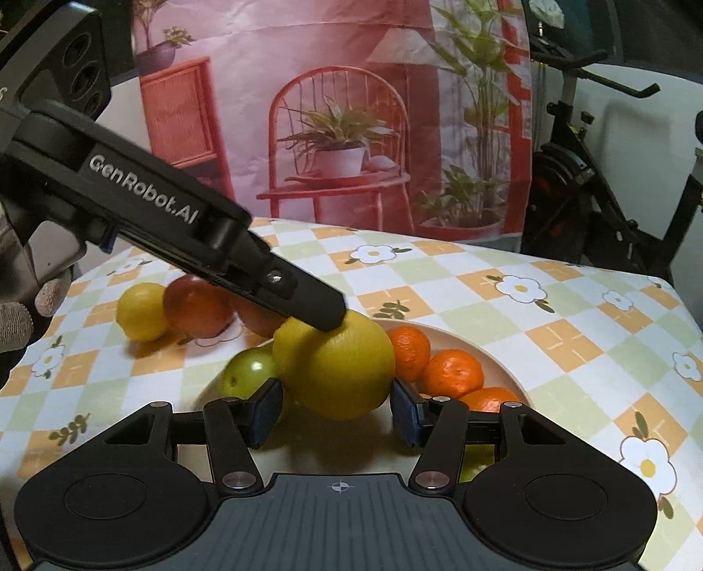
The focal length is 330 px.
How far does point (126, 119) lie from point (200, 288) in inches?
45.01

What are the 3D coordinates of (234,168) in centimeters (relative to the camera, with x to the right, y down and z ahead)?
(-28.3, -38.3, 81.6)

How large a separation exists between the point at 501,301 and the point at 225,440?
0.283 metres

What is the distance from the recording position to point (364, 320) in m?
0.133

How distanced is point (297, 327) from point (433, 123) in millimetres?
970

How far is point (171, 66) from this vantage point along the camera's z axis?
61.1 centimetres

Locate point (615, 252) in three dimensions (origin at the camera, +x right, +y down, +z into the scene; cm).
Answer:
(89.1, -17.5, 75.6)

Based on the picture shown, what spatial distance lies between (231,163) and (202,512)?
91.5 cm

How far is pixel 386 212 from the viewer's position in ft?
3.248

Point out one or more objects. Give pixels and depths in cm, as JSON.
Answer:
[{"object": "mandarins", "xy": [453, 374], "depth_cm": 17.6}, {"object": "bowl", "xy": [494, 371], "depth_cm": 17.8}, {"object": "small lemon", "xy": [142, 311], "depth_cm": 25.5}, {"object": "green apple", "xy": [248, 371], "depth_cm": 17.1}]

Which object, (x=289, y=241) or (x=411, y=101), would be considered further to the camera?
(x=411, y=101)

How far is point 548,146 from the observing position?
93.4 centimetres

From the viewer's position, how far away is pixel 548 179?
3.210 ft

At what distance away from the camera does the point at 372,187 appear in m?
0.935

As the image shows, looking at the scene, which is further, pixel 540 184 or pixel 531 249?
pixel 531 249

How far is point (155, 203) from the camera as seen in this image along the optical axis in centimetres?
7.0

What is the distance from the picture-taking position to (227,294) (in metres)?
0.266

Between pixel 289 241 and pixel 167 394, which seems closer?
pixel 167 394
